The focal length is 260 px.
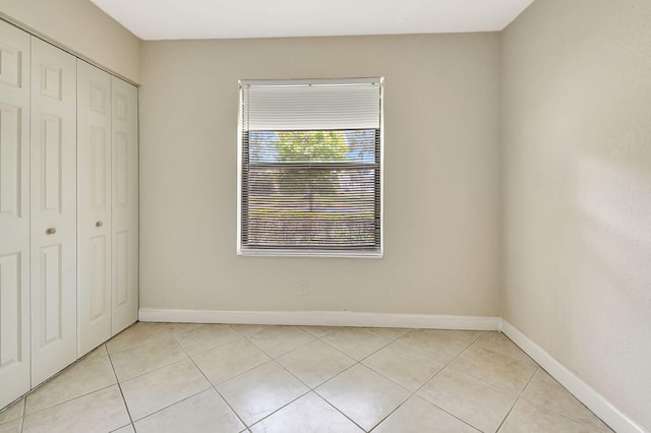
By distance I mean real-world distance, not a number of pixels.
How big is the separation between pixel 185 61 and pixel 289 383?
267cm

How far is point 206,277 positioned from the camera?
2359 mm

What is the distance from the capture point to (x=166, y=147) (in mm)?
2324

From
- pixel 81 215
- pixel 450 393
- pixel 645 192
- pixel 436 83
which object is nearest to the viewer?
pixel 645 192

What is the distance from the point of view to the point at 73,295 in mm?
1811

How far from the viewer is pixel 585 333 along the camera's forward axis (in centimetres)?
149

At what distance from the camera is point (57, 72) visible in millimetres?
1682

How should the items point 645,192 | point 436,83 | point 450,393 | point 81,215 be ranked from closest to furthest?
point 645,192
point 450,393
point 81,215
point 436,83

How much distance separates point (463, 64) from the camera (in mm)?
2195

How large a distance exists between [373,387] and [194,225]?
1.90 meters

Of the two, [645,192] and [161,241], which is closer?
[645,192]

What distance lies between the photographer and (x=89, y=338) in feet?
6.28

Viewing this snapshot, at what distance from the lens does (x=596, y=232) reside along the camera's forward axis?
1.43m

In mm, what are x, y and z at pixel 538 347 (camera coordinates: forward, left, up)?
(1823, -1473, -903)

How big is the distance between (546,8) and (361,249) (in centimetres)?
210

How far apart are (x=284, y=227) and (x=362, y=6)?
178 centimetres

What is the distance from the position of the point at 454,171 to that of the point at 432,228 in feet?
1.68

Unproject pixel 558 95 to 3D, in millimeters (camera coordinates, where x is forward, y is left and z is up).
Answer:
(1657, -1467, 764)

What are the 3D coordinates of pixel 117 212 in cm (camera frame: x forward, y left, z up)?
(215, 169, 3)

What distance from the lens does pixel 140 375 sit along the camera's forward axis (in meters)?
1.68

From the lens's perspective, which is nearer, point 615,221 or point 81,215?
point 615,221

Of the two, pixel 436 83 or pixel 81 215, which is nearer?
pixel 81 215

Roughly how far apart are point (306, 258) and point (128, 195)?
161 centimetres
